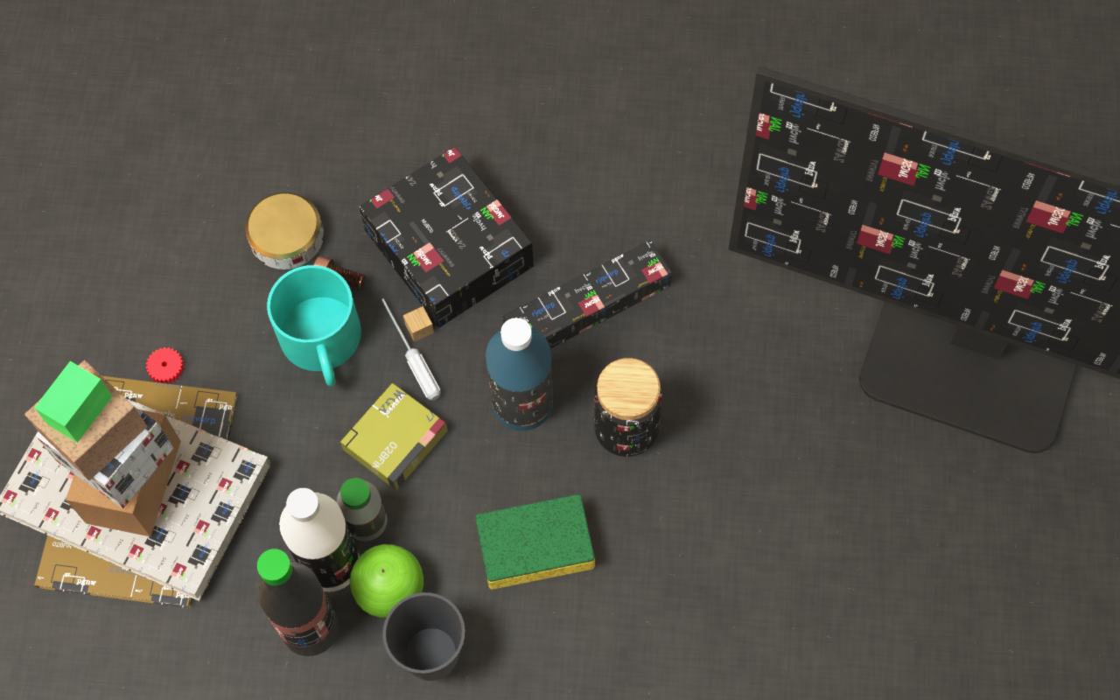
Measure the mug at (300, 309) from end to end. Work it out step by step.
Actual span ~ 11.1 cm
Opposite edges: (270, 290), (357, 344)
Span in the image = sqrt((357 - 270)**2 + (344 - 290)**2) = 102 px
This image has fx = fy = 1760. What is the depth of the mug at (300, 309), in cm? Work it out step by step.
Depth = focal length * actual span / span in the image = 1760 * 11.1 / 102 = 191.5 cm
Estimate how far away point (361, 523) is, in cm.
181.5
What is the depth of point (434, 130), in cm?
206.9
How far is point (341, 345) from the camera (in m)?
1.914
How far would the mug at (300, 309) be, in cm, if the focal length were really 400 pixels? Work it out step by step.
Depth = focal length * actual span / span in the image = 400 * 11.1 / 102 = 43.5 cm
